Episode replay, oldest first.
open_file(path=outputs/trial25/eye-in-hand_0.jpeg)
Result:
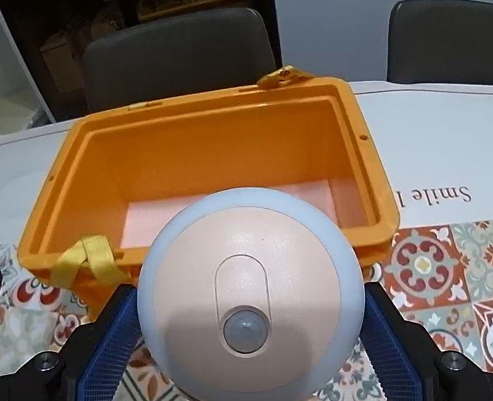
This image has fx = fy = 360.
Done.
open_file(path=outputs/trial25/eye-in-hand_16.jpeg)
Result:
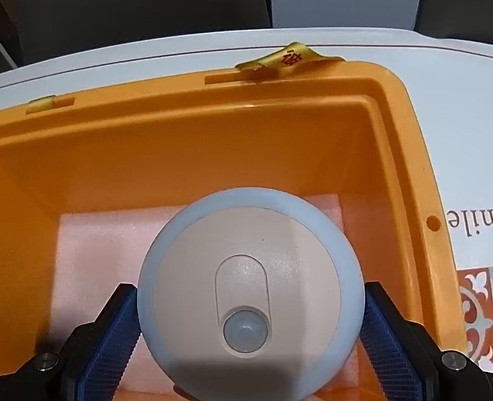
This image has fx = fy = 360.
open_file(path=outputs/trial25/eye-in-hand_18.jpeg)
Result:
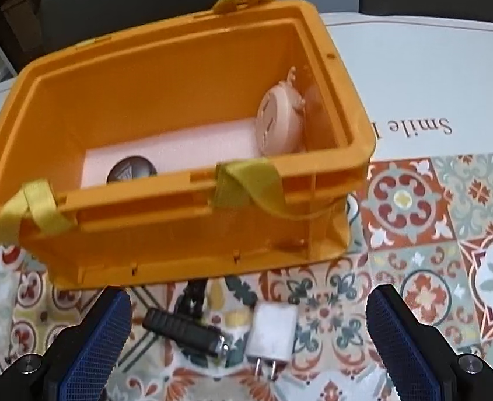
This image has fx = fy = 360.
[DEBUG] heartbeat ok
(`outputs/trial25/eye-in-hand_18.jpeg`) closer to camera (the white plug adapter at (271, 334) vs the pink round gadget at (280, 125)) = the white plug adapter
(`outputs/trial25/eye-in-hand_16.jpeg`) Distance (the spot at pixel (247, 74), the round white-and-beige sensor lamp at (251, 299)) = 13.0 centimeters
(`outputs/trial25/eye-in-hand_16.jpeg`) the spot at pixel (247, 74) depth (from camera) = 18.3 centimeters
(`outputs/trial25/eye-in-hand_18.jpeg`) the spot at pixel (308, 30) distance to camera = 26.9 centimeters
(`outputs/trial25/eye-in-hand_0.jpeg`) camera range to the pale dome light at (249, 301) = 8.9 centimeters
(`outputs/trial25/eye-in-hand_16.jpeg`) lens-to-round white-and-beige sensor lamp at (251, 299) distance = 9.2 centimeters
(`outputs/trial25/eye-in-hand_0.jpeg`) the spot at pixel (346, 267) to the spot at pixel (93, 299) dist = 26.1 centimeters
